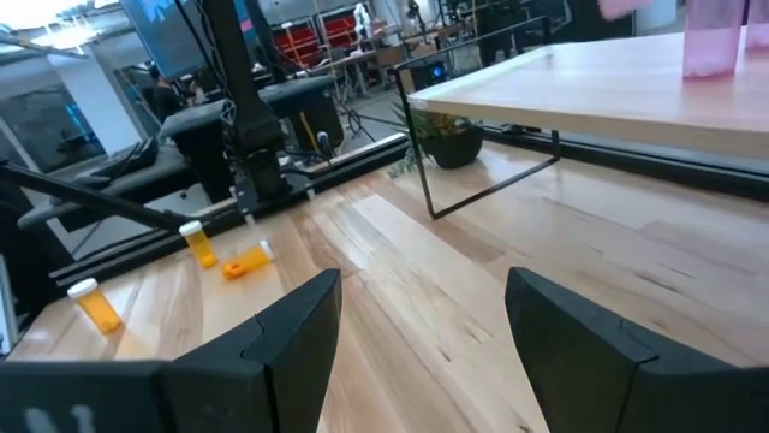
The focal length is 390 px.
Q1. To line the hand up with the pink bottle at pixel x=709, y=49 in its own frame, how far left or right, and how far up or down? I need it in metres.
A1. 0.159 metres right, then 0.068 metres up

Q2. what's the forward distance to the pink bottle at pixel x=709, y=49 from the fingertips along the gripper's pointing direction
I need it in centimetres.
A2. roughly 12.7 centimetres

